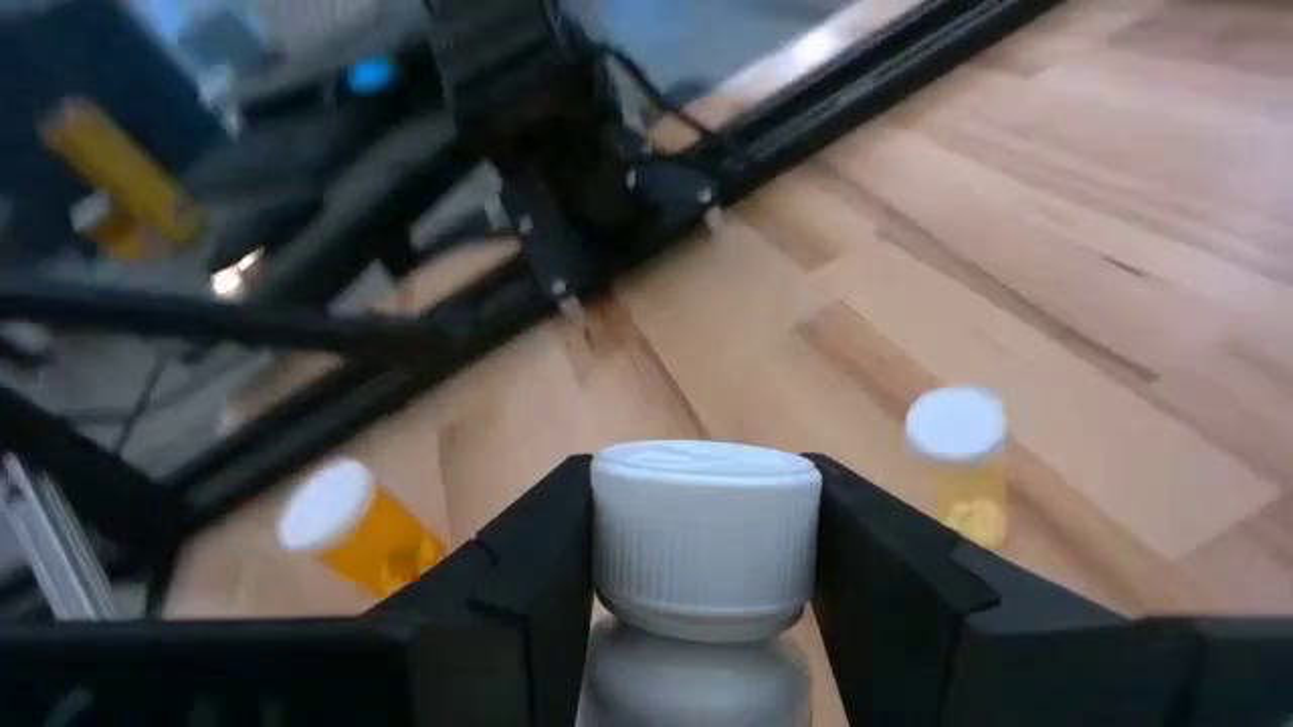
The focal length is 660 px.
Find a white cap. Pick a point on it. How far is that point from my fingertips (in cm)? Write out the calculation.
Where the fingertips would meet: pixel (702, 481), depth ≈ 10.9 cm
White cap: pixel (702, 503), depth ≈ 8.3 cm
Ahead = object depth − fingertip depth = 8.3 − 10.9 = -2.6 cm
Right of the fingertips ≈ -0.3 cm
Down from the fingertips ≈ -0.2 cm
Distance = √(ahead² + right² + down²) = √((-2.6)² + (-0.3)² + (-0.2)²) = 2.6 cm
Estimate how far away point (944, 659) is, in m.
0.062
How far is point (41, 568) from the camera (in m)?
0.359
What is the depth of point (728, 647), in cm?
8.6
